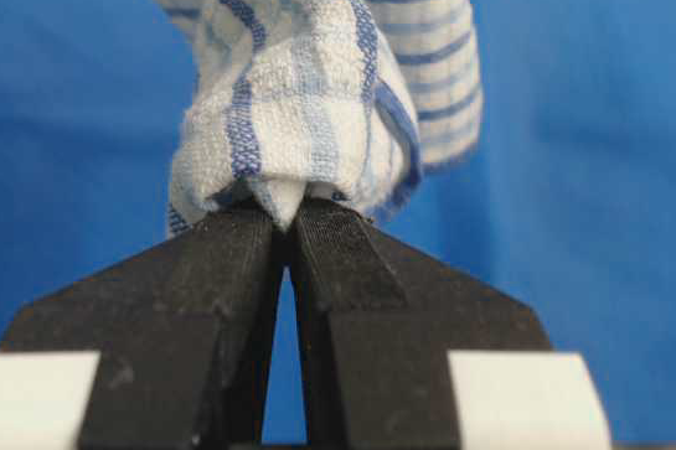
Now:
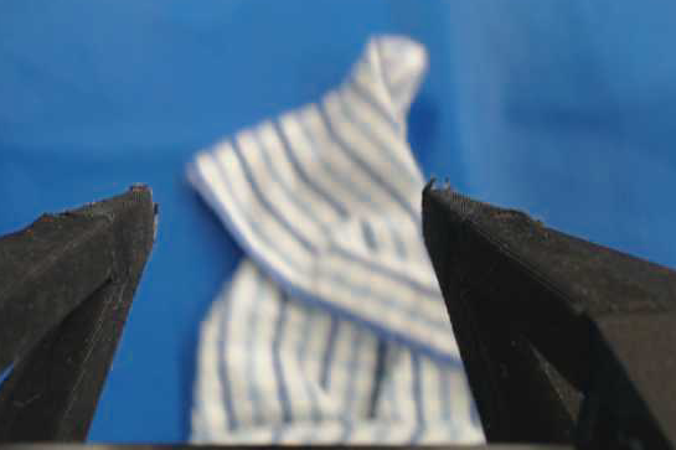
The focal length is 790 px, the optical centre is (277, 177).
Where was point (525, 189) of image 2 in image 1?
[548, 210]
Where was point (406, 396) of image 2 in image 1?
hidden
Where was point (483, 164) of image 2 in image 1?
[507, 181]
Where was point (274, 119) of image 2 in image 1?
hidden
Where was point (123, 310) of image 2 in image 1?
on the gripper
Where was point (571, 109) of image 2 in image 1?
[599, 135]
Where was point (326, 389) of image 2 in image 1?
hidden
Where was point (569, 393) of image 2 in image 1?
on the gripper
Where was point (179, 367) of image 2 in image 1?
hidden
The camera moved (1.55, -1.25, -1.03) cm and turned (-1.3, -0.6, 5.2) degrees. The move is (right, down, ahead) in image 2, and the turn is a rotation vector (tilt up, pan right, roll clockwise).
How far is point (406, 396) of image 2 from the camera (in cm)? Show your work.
In image 1: hidden, so can't triangulate
Depth ≈ 37.8 cm
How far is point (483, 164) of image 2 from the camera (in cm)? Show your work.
In image 1: (507, 181)
Lens distortion: small
With the camera's turn undone = (507, 181) rotated by (1.3, 0.6, -5.2) degrees = (515, 142)
Parallax in x = 515 − 483 = 32 px
Pixels from centre = 515 − 277 = 238 px
Depth = (focal length × move right − pixels from centre × move ahead) / parallax = (790 × 1.55 − 238 × (-1.03)) / 32 = (1224.5 − (-245.14)) / 32 = 1469.64 / 32 = 45.9 cm
